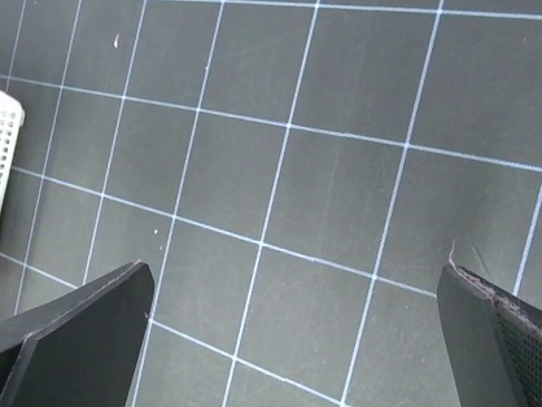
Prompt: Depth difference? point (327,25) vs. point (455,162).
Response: By about 63 mm.

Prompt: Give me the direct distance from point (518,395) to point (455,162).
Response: 307 mm

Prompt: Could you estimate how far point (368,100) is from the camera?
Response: About 416 mm.

